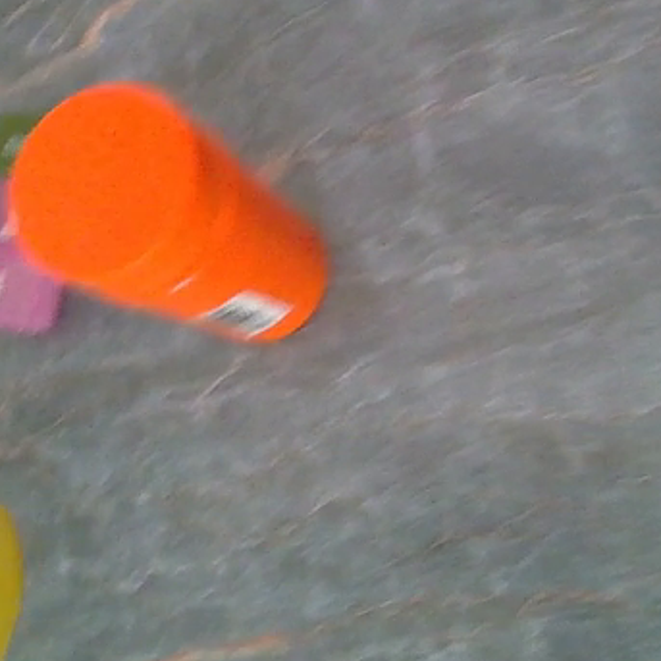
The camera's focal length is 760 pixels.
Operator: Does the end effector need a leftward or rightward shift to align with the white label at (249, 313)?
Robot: left
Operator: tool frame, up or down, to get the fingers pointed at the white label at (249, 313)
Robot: You'd move down.
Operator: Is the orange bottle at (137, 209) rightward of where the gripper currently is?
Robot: no
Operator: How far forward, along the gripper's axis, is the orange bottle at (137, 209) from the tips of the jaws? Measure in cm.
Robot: The orange bottle at (137, 209) is 9.6 cm ahead.
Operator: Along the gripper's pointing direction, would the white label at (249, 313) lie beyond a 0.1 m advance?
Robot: yes
